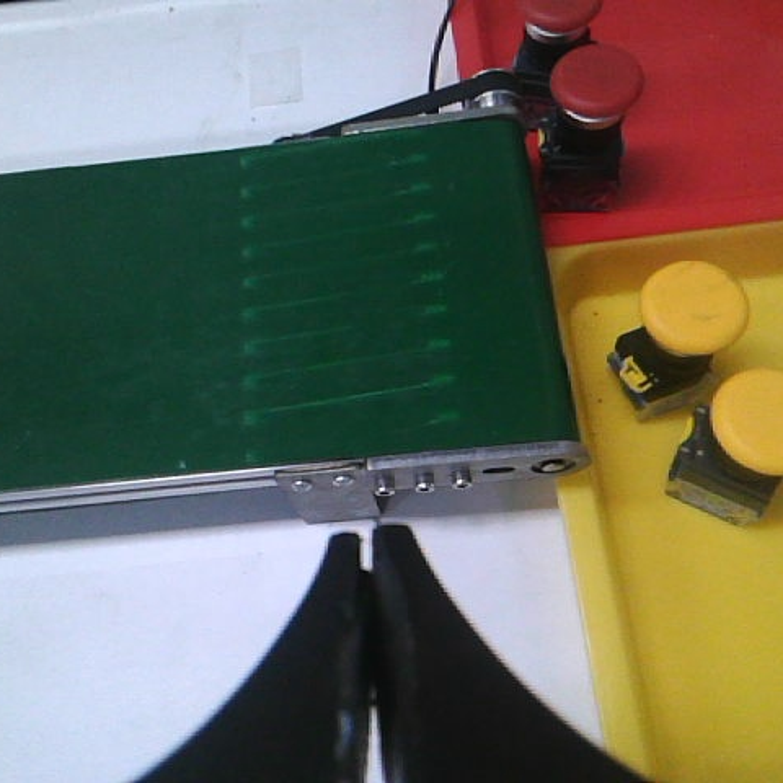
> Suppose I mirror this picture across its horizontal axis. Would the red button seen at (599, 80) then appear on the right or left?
right
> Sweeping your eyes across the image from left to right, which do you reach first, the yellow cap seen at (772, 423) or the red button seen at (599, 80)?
the red button
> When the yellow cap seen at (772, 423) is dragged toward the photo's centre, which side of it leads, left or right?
left
